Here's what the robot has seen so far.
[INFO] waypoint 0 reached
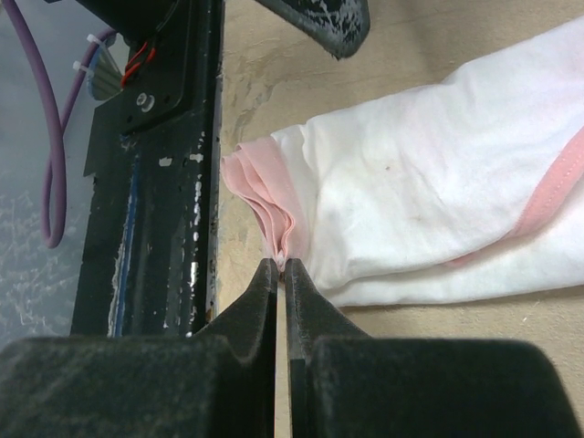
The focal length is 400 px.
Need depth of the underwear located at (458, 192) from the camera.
About 144 mm.
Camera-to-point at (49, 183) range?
It's about 341 mm away.
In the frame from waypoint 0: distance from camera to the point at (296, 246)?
Roughly 154 mm.
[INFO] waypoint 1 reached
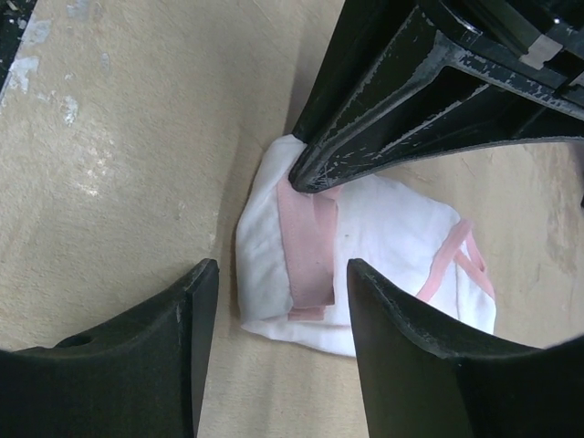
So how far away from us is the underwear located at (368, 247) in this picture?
The depth is 192 mm.
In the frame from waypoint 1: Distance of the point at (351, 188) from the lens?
That's 193 mm.
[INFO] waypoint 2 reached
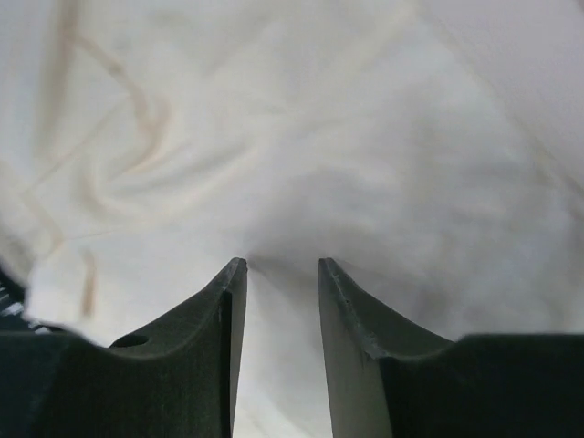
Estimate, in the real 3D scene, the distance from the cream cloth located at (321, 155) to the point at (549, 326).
Around 99 mm, point to point.
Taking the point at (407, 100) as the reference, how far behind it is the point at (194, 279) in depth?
The point at (194, 279) is 43 mm farther back.
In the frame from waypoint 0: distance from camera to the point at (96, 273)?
That's 264 mm.
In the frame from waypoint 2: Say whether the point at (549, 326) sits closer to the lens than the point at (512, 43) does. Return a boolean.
false
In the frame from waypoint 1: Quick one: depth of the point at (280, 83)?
Maybe 185 mm.
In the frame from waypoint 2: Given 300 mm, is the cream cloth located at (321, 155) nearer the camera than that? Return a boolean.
true
